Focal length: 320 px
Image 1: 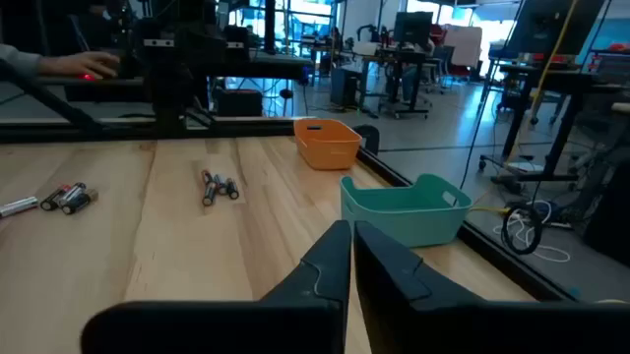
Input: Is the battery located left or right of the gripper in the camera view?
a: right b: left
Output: b
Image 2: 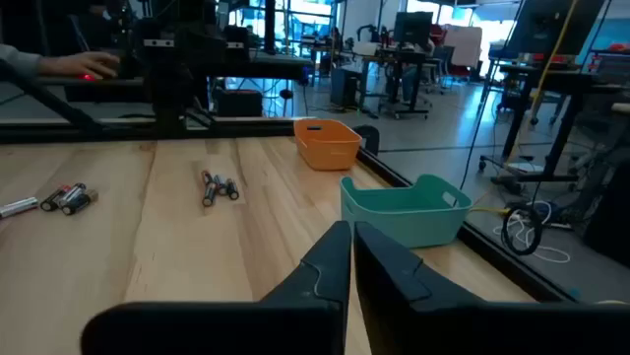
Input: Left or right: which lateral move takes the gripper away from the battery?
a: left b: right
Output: b
